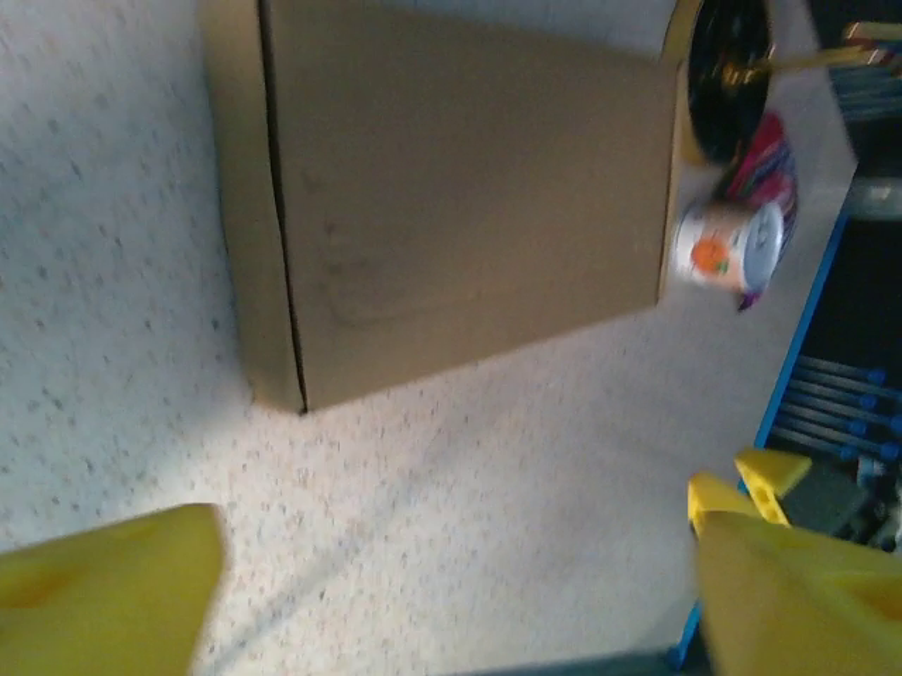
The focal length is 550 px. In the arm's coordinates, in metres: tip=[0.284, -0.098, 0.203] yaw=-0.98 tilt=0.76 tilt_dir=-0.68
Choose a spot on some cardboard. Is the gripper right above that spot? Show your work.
Cardboard: pixel (448, 190)
Going straight down, the gripper lands at: (156, 331)
Offset right in the picture ≈ 0.114 m
Offset up in the picture ≈ 0.056 m
Picture right, in the arm's axes = (cos(yaw), sin(yaw)) = (cos(-0.98), sin(-0.98)) = (0.557, -0.830)
Picture up, in the arm's axes = (-sin(yaw), cos(yaw)) = (0.830, 0.557)
Move = offset right × picture right + offset up × picture up = 0.114 × (0.557, -0.830) + 0.056 × (0.830, 0.557) = (0.110, -0.063) m
New position = tip + move = (0.284, -0.098) + (0.110, -0.063) = (0.394, -0.161) m
Length of the move = √(0.110² + (-0.063)²) = 0.127 m
Lined up (within 0.02 m)? 0.127 ≥ 0.02, so no
